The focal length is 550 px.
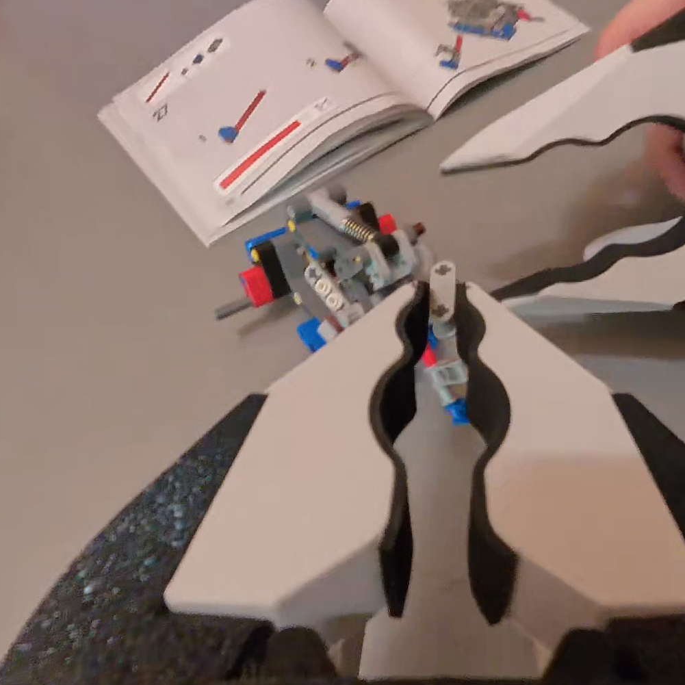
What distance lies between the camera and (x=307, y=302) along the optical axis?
8.98 inches

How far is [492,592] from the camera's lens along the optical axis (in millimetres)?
72

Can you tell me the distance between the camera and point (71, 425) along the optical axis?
0.230 metres

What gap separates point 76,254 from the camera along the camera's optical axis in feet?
0.877

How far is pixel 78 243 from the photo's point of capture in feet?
0.887

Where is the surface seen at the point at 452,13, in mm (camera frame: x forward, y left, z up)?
(322, -69, 195)

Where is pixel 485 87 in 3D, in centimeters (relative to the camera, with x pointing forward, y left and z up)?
(30.5, -8.5, 14.5)

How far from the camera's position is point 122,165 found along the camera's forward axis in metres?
0.291

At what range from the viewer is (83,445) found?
0.225 meters

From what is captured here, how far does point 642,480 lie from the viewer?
7.3 cm

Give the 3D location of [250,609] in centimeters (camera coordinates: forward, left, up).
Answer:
(6.6, 0.9, -3.1)

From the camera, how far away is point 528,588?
65 millimetres
